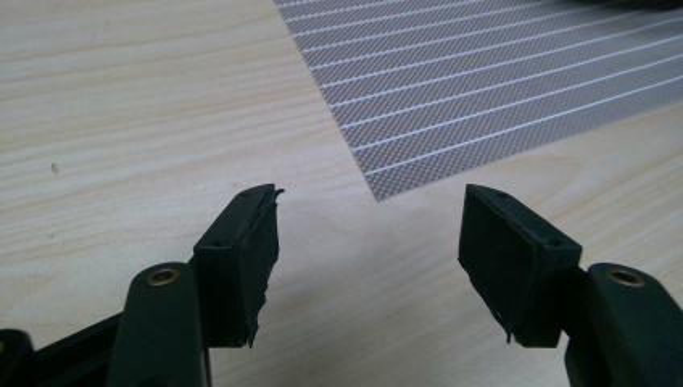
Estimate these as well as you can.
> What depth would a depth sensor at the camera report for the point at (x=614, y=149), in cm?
15.8 centimetres
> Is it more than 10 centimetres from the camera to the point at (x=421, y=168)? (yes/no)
yes
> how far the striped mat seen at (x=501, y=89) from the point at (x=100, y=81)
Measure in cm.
18.8 centimetres
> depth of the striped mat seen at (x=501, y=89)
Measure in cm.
17.1 centimetres
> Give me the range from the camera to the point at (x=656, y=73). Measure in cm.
18.5 centimetres
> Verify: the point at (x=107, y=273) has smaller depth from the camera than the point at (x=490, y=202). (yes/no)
no
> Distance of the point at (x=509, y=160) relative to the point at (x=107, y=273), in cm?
16.0 centimetres
